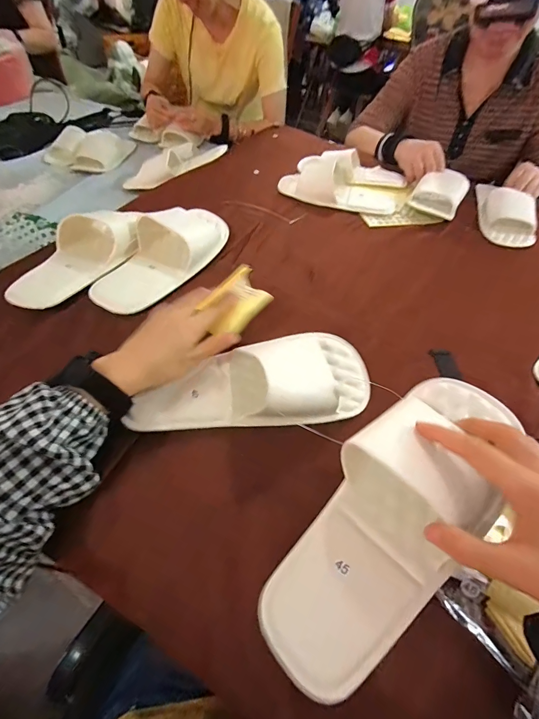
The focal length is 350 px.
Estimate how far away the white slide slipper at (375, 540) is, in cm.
27.8
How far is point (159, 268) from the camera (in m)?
0.487
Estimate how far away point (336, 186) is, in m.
0.654
